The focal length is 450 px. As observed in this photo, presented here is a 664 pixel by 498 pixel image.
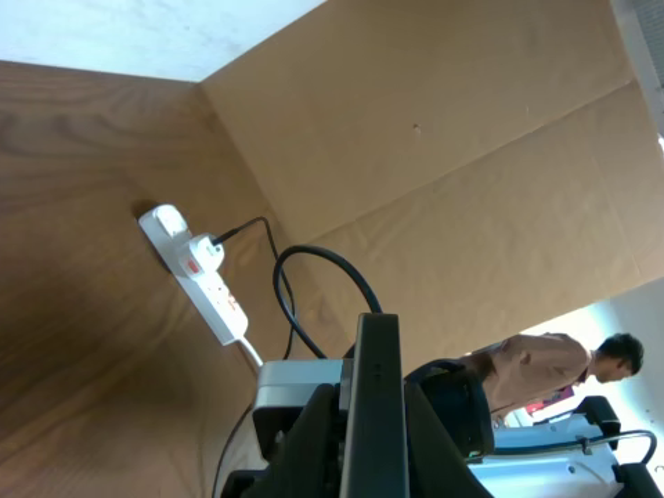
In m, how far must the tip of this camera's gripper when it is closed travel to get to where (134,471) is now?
0.421

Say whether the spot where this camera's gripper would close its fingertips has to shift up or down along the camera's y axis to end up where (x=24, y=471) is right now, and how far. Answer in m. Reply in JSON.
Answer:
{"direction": "down", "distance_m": 0.131}

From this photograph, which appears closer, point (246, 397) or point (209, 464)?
point (209, 464)

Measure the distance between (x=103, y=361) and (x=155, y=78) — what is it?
1.827ft

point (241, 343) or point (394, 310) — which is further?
point (394, 310)

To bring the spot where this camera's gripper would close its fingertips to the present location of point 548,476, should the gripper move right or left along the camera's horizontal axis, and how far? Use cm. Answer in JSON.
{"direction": "right", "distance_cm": 15.7}

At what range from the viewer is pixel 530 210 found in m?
0.902

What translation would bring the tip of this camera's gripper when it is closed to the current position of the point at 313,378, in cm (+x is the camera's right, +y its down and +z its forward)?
(-1.4, 1.7, 8.2)

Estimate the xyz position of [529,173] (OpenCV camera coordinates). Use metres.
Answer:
(0.401, -0.153, 0.880)

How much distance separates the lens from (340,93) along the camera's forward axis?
908 mm

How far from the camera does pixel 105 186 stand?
1.883 feet

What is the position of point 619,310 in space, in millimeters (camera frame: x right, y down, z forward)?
(2377, 510, 3512)

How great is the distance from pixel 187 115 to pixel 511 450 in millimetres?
779

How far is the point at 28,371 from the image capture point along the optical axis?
1.274ft

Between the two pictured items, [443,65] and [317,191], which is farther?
[317,191]

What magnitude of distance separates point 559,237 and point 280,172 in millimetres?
610

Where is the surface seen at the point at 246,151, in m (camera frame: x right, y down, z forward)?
(-0.180, -0.210, 0.986)

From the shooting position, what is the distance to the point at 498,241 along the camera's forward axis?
0.936m

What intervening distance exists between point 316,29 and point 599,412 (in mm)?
810

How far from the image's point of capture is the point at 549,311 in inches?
37.77

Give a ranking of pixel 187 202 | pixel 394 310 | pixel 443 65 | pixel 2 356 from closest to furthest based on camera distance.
pixel 2 356 < pixel 187 202 < pixel 443 65 < pixel 394 310

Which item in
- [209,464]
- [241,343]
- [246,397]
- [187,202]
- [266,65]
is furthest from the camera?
[266,65]

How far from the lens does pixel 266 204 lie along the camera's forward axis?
101.1 cm

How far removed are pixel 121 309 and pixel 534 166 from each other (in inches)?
30.33

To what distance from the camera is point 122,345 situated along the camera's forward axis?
486 mm

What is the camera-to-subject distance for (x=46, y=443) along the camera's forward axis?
1.225 ft

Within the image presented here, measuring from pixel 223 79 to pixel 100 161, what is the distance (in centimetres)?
43.8
